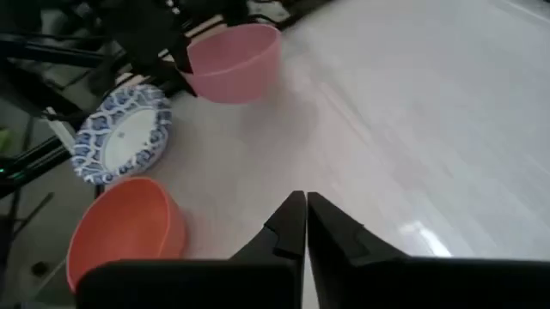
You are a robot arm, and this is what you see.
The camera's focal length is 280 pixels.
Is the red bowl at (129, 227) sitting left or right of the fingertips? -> Left.
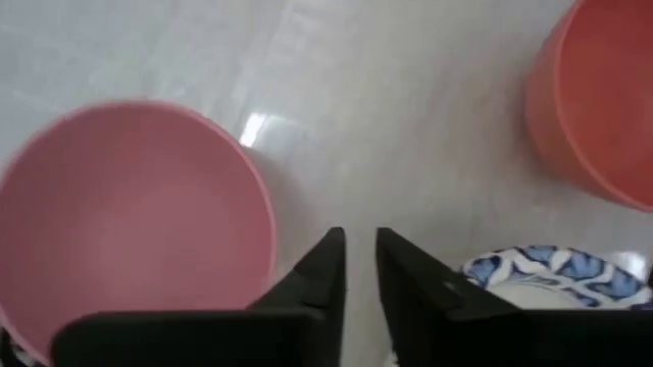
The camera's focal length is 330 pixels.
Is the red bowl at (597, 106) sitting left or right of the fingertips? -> Right.
